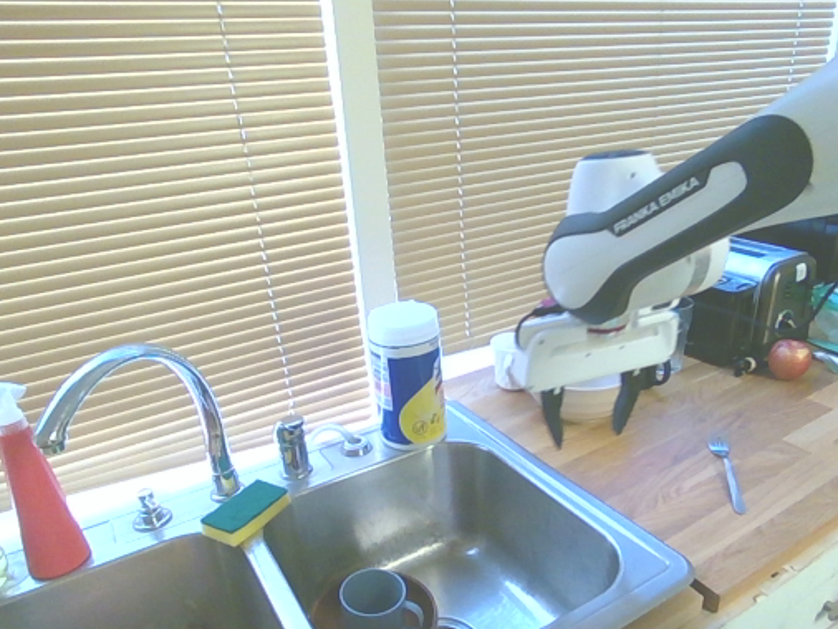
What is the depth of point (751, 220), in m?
0.438
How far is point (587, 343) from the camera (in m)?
0.733
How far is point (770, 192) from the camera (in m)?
0.417
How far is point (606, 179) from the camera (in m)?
0.630
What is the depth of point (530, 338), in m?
0.704
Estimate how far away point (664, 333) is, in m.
0.759
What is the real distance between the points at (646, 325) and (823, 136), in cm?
36.2
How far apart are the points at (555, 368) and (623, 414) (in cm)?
13.8
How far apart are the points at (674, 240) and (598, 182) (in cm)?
17.9
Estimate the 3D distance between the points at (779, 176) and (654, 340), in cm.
36.6
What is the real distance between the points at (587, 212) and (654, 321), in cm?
17.2
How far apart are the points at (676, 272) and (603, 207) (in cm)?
11.1
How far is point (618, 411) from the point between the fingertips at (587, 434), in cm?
4.9
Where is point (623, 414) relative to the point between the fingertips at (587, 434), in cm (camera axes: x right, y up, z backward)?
4.3, 2.6, 1.0
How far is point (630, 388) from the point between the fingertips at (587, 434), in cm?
8.0
